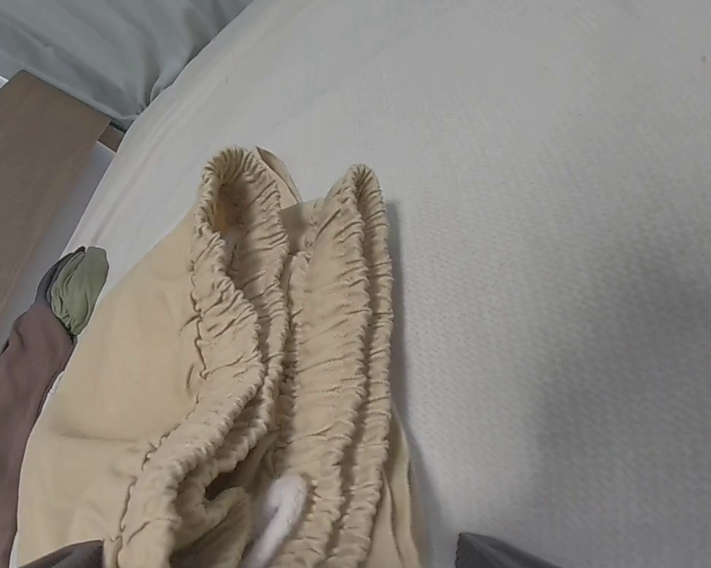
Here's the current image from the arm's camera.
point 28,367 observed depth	14.1 in
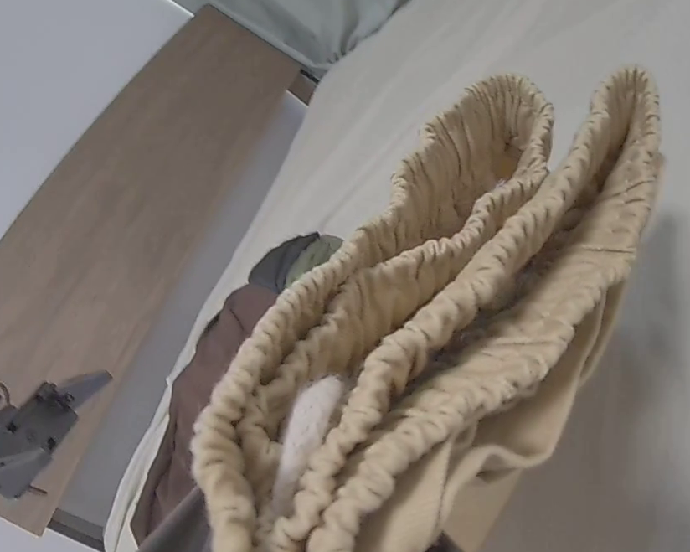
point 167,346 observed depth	37.8 in
